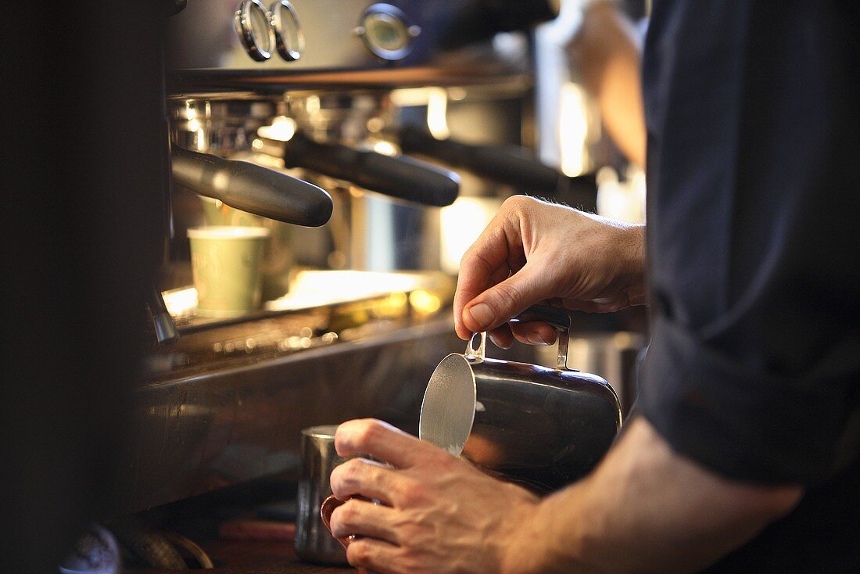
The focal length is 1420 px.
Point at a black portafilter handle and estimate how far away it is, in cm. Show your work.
Position in the image: (374, 171)
Edges: (266, 140), (458, 191)
Apparent size = √((458 − 266)² + (191 − 140)²) = 199 px
Physical size ≈ 18.3 cm
Distance from the camera = focal length × physical size / apparent size = 1420 × 18.3 / 199 = 130.6 cm
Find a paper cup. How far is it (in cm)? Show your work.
Position in the image: (227, 268)
Edges: (225, 316), (229, 227)
Apparent size = √((229 − 225)² + (316 − 227)²) = 89 px
Physical size ≈ 7.9 cm
Distance from the camera = focal length × physical size / apparent size = 1420 × 7.9 / 89 = 126.0 cm
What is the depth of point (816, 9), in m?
0.835
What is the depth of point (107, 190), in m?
0.966
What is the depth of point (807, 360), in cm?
84.1
